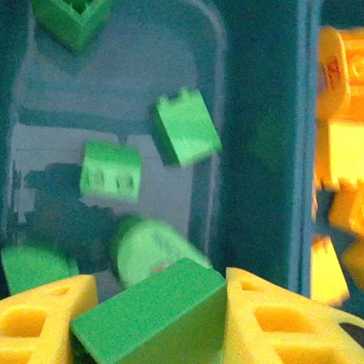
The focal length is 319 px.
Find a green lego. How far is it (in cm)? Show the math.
Position in the image: (153, 313)
Endpoints: (89, 311), (226, 311)
Size in the image = 226 − 89 = 137 px
Actual size ≈ 3.0 cm
Depth = focal length × actual size ÷ size in the image = 319 × 3.0 ÷ 137 = 7.0 cm
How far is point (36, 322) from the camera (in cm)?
6.6
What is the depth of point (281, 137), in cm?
16.9
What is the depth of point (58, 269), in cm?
15.7
